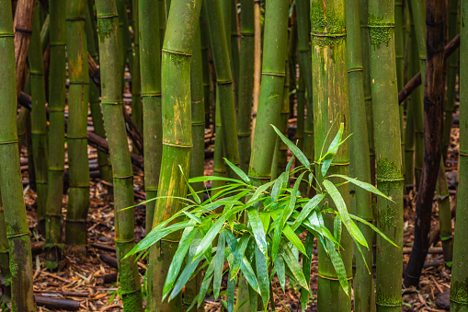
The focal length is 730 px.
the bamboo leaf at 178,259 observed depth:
1.61 meters
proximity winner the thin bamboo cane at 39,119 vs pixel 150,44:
pixel 150,44
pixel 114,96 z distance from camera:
2.13 meters
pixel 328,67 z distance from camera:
1.73 meters
